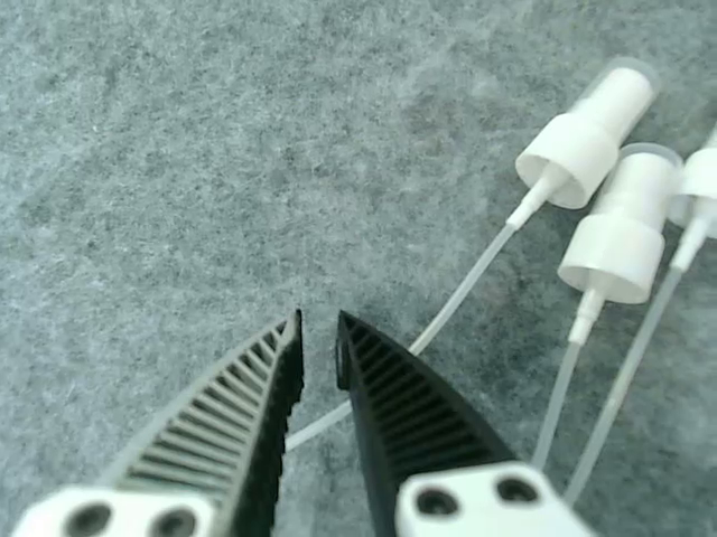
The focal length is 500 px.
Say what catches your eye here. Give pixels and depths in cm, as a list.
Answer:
- spray tops (583, 139): 13.0 cm

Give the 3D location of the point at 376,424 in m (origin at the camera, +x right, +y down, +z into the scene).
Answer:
(0.003, 0.027, 0.091)

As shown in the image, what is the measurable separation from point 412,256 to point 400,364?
4.9 cm

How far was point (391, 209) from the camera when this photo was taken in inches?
5.91

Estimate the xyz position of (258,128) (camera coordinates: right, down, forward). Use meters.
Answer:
(-0.031, -0.045, 0.158)

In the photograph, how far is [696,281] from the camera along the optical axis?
0.140 meters

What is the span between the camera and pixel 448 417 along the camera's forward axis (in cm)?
9.0

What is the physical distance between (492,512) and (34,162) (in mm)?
166

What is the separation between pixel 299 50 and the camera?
0.161 m

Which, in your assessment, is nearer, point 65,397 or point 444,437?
point 444,437

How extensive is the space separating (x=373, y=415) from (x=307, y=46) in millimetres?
122

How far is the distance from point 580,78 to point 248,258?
114mm

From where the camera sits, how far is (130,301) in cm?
15.0

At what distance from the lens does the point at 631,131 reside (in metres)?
0.150

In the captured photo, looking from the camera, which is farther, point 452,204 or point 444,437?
point 452,204

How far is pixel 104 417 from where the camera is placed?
144 millimetres

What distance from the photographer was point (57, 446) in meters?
0.144
